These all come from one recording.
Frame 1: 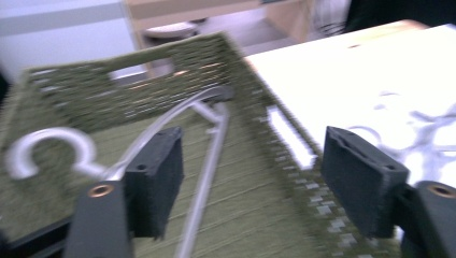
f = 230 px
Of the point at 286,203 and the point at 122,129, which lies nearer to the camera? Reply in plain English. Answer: Of the point at 286,203 and the point at 122,129, nearest the camera position is the point at 286,203.
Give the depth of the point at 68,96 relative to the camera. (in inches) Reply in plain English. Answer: The z-distance from the camera to the point at 68,96 is 12.4 inches.
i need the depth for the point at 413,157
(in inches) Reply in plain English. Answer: Seen from the camera, the point at 413,157 lies at a depth of 12.5 inches.
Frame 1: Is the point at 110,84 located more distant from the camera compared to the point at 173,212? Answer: yes
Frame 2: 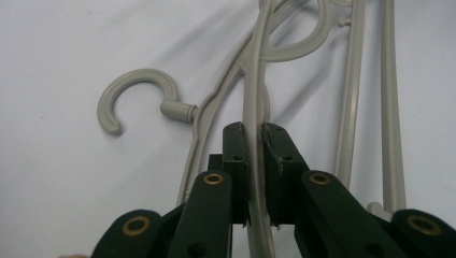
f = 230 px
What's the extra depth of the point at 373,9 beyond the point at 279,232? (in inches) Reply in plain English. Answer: With the point at 279,232 set to zero depth, the point at 373,9 sits at 3.4 inches.
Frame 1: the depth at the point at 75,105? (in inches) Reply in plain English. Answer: The distance from the camera to the point at 75,105 is 12.8 inches.
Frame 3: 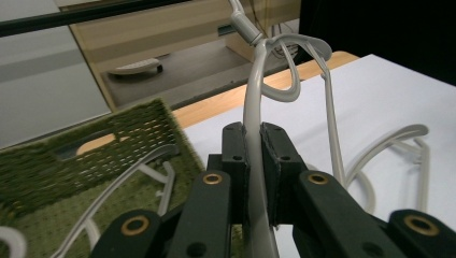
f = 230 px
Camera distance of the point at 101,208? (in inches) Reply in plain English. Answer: Measured from the camera, the point at 101,208 is 13.5 inches away.
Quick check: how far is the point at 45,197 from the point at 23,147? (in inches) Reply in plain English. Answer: The distance separating the point at 45,197 and the point at 23,147 is roughly 3.5 inches.
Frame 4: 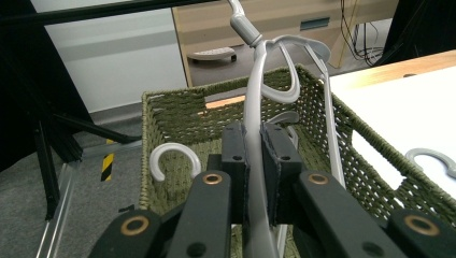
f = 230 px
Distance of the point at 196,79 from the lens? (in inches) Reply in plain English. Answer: The distance from the camera to the point at 196,79 comes out to 71.2 inches.
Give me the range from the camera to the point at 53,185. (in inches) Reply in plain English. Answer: The distance from the camera to the point at 53,185 is 41.6 inches.
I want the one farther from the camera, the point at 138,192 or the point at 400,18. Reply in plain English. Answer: Between the point at 400,18 and the point at 138,192, the one that lies farther from the camera is the point at 400,18.
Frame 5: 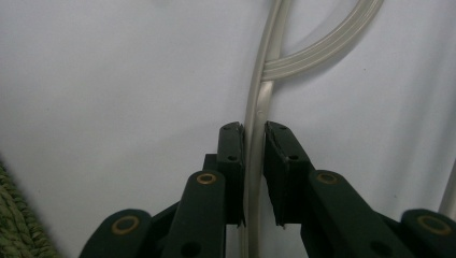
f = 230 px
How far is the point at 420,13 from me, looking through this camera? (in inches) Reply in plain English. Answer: The range from the camera to the point at 420,13 is 4.6 inches.
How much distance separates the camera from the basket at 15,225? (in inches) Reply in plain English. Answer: The basket at 15,225 has a depth from the camera of 3.9 inches.
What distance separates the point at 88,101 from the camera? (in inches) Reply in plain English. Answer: From the viewpoint of this photo, the point at 88,101 is 4.7 inches away.
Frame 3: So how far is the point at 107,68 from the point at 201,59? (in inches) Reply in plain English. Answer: Going straight from the point at 107,68 to the point at 201,59 covers 35.8 inches.
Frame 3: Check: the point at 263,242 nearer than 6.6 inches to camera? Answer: yes
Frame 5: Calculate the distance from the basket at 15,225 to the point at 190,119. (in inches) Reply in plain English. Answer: Taking depth into account, the basket at 15,225 and the point at 190,119 are 3.4 inches apart.
